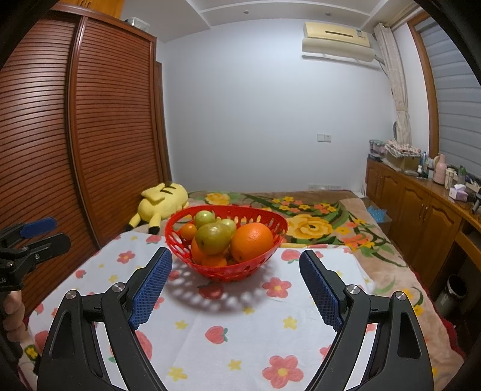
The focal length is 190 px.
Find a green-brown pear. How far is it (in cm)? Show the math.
Pixel: (214, 235)
Opposite edges: (195, 242), (231, 235)
Size in pixels = √((231 - 195)² + (242 - 235)²) = 37 px
Physical size ≈ 6.4 cm
Distance = focal length × physical size / size in pixels = 190 × 6.4 / 37 = 32.9 cm
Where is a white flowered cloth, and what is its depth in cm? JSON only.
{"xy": [240, 316], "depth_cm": 26.1}
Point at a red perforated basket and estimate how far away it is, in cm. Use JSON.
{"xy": [177, 241], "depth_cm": 37.5}
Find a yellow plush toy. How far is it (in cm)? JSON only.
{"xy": [161, 203], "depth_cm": 106.2}
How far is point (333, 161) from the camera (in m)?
1.943
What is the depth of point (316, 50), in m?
1.397
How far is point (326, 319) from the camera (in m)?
0.070
